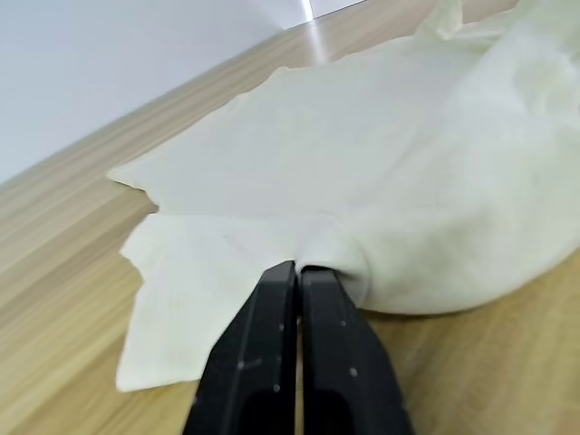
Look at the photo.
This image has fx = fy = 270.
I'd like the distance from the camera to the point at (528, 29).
6.8 in
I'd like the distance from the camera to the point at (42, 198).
14.5 in
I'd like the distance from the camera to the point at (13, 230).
12.4 in
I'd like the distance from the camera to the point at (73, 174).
15.4 in
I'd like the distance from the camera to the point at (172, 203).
8.9 in
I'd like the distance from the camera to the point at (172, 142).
13.4 in
